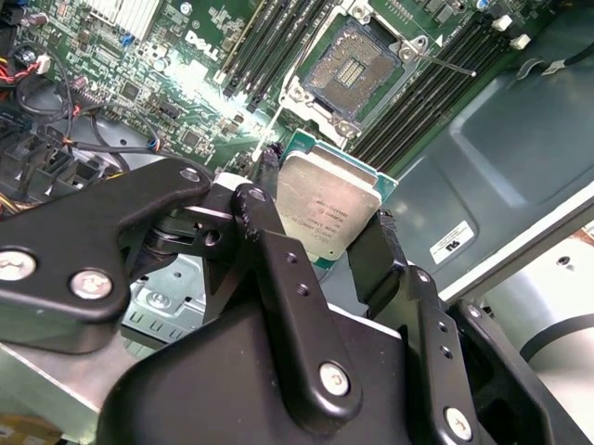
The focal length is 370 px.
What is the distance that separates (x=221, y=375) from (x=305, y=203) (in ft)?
0.30

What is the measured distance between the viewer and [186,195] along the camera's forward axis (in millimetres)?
99

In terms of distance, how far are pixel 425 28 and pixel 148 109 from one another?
0.726ft

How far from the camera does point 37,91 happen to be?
0.29m

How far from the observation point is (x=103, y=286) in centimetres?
6.3

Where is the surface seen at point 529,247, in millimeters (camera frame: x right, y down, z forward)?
(117, 13, 182)

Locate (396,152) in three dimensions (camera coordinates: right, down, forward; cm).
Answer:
(8.7, -5.8, 31.5)

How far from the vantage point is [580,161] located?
189 mm

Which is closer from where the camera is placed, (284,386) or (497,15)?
(284,386)

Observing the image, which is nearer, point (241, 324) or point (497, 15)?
point (241, 324)

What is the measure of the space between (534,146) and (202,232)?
8.30 inches

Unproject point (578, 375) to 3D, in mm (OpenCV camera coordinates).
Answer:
(232, 127, 298)

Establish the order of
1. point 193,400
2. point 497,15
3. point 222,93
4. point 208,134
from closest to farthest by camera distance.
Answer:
1. point 193,400
2. point 497,15
3. point 222,93
4. point 208,134

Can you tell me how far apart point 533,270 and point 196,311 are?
332 millimetres

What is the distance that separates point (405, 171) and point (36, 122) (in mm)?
301

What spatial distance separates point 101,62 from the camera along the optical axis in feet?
0.91

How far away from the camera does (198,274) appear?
0.29 meters

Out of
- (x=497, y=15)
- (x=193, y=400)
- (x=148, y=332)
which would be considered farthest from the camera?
(x=148, y=332)

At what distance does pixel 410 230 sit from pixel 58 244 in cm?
24.4

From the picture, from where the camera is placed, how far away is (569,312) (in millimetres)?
330

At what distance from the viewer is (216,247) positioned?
0.369 feet

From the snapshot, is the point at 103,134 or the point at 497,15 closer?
the point at 497,15

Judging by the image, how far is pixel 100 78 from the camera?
284mm
